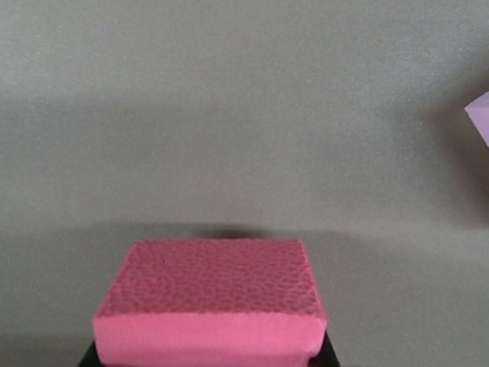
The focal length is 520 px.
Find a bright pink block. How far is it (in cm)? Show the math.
Location: (210, 326)
Edge pixels: (98, 354), (314, 354)
Span in pixels = 314 - 98 = 216 px
Actual span ≈ 5.4 cm
Distance = focal length * actual span / span in pixels = 520 * 5.4 / 216 = 13.0 cm
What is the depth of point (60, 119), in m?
0.216
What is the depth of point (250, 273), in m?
0.148
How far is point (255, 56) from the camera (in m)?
0.212
